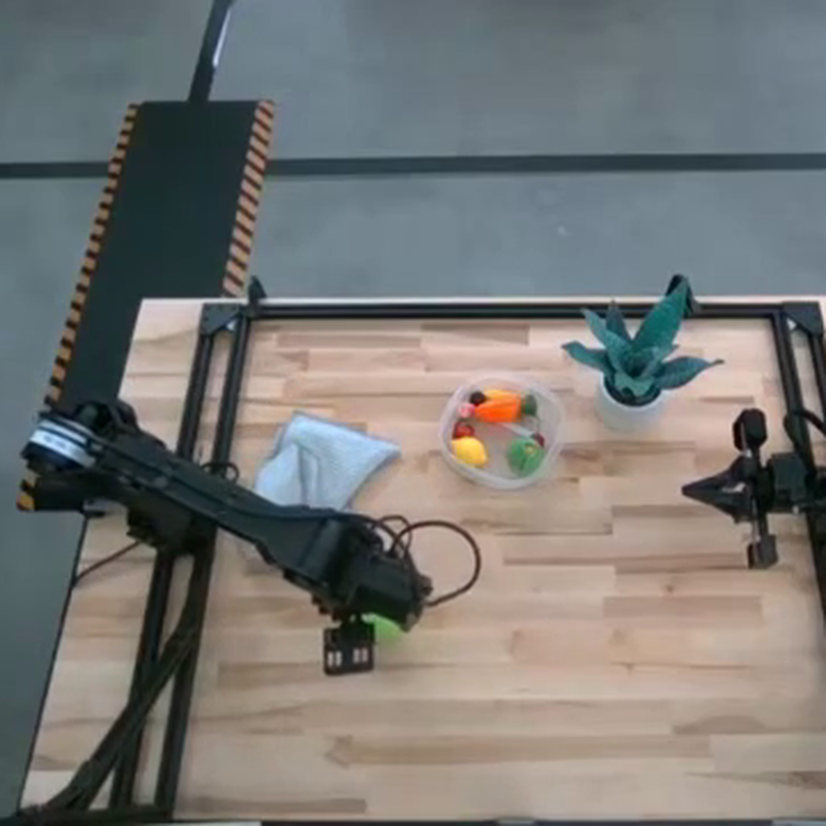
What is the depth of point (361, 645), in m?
0.808
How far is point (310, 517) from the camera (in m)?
0.695
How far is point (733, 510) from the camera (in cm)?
87.3
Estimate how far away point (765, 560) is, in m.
0.807
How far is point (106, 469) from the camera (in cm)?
63.9
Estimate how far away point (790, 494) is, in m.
0.782
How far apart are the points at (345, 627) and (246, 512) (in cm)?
21.8
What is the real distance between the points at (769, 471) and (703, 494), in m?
0.079
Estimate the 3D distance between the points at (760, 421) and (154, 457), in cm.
65.4
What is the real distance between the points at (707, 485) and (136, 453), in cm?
61.2
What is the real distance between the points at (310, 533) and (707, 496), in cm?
45.5
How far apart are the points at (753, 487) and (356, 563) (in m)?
0.467
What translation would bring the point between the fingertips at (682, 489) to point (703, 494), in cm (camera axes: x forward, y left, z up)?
-1.3, -2.1, -0.4
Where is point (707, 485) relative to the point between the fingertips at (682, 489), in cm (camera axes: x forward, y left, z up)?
-0.6, -2.8, 0.6
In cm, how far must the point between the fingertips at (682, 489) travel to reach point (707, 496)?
3.0
